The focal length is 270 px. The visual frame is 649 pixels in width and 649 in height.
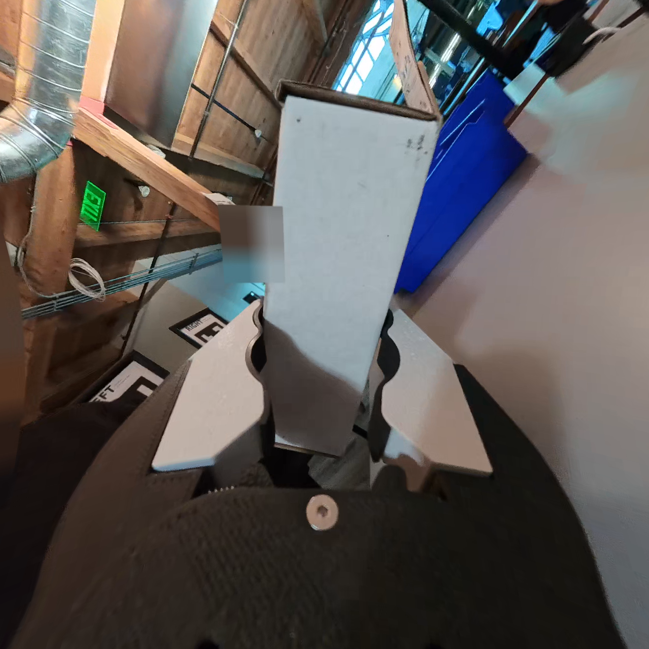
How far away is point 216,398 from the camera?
7.7 cm

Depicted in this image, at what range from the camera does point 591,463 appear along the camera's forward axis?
0.13 m

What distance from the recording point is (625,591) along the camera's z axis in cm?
9.6

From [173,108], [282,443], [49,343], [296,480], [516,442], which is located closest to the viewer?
[516,442]

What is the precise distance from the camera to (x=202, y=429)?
0.225 feet

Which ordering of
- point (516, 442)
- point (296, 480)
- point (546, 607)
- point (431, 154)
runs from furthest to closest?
1. point (296, 480)
2. point (431, 154)
3. point (516, 442)
4. point (546, 607)

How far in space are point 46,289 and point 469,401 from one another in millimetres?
3502

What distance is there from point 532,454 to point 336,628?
55 mm

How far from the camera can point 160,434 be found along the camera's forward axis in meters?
0.07

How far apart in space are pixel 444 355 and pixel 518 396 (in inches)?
5.06

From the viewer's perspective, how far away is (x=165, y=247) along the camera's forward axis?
14.811 ft

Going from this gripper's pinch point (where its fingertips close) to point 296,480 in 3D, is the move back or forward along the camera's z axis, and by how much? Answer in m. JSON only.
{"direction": "forward", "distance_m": 0.291}

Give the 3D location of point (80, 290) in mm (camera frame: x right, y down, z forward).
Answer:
(-2358, -331, 2629)

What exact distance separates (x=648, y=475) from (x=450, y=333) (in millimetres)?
202

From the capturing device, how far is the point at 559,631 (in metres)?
0.04

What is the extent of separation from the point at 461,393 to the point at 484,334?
201 mm

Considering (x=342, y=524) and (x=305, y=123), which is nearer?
(x=342, y=524)

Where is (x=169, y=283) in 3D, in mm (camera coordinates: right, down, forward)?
(-2492, -660, 4378)

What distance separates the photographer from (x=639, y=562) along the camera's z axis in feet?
0.32

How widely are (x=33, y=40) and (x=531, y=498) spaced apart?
2479mm

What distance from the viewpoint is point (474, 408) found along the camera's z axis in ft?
0.24

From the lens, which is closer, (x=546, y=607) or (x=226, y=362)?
(x=546, y=607)

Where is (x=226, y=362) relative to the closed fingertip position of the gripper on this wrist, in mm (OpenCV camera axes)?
(-32, 27, -63)

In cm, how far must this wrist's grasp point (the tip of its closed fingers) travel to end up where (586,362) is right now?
15.3

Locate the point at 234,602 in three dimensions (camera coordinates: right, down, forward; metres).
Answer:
(-0.013, 0.041, 0.040)

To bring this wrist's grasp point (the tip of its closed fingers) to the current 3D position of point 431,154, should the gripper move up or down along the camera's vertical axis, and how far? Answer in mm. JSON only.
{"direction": "up", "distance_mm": 40}

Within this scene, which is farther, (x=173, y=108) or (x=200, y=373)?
(x=173, y=108)
